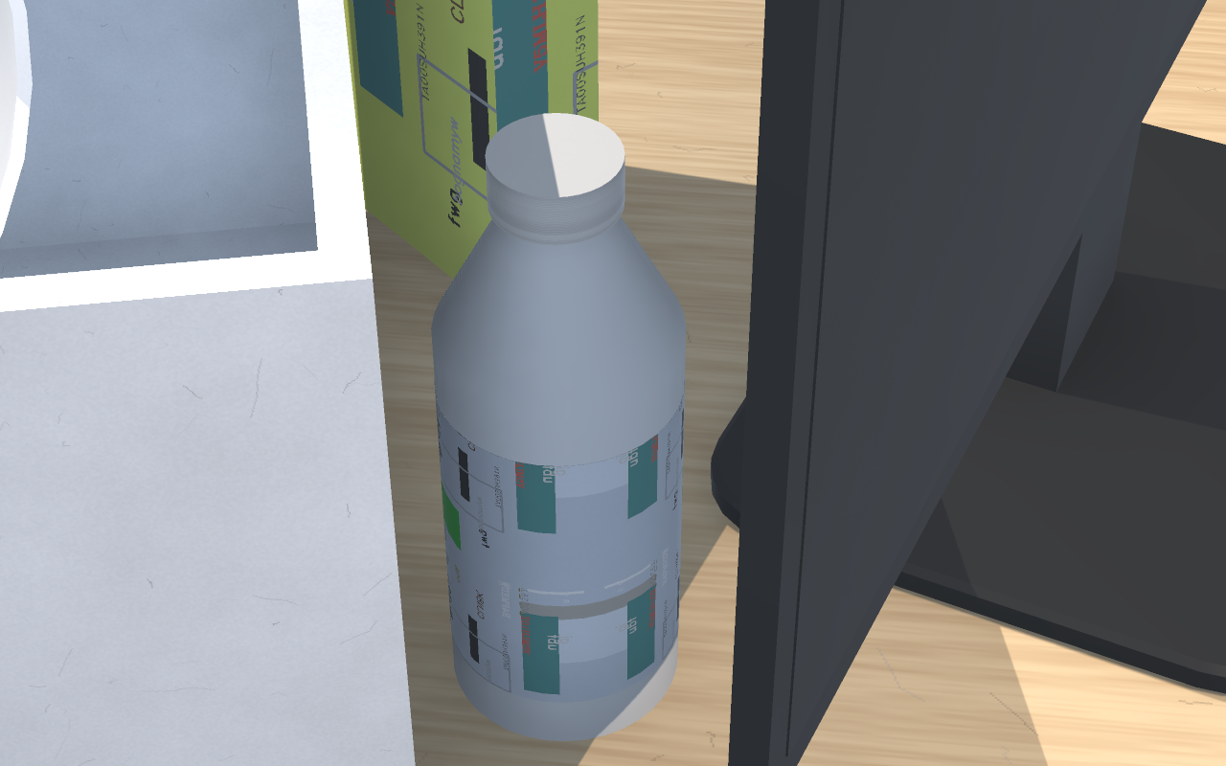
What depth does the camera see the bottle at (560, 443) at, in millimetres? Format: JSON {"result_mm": 541}
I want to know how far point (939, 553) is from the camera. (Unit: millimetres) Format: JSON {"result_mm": 644}
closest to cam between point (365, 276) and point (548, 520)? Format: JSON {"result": "point (365, 276)"}
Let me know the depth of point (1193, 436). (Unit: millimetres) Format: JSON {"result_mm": 678}
